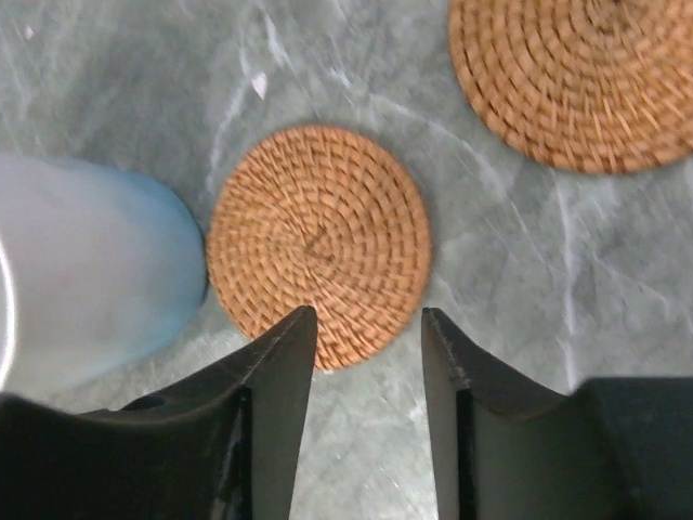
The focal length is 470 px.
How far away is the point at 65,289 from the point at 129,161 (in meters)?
0.100

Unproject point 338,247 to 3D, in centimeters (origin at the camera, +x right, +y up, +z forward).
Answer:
(-0.3, 0.5, 18.7)

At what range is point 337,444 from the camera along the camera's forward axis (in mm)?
203

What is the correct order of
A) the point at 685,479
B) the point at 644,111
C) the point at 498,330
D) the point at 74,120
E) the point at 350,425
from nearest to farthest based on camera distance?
the point at 685,479 < the point at 644,111 < the point at 498,330 < the point at 350,425 < the point at 74,120

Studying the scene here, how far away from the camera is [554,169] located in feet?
0.522

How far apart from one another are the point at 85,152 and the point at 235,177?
9.0 centimetres

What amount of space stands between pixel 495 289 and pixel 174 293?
0.416ft

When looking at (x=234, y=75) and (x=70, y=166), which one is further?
(x=234, y=75)

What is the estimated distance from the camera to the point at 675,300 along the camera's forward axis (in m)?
0.149

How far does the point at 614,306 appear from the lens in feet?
0.512

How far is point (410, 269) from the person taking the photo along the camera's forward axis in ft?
0.580

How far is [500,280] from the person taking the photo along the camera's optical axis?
0.170 meters

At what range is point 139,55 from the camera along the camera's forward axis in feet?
0.724

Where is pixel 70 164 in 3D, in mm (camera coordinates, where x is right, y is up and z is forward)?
(-101, 35, 181)

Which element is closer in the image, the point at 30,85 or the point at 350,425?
the point at 350,425

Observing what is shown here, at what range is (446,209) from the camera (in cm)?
17.5

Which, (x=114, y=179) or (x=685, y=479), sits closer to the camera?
(x=685, y=479)

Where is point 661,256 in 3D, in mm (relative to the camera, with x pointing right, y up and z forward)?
(106, 1, 149)

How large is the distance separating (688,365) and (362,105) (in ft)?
0.491

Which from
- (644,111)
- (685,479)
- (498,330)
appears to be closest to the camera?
(685,479)

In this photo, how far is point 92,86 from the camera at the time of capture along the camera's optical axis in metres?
0.233

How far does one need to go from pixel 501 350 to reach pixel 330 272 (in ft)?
0.239

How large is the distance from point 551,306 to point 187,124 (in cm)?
17.1
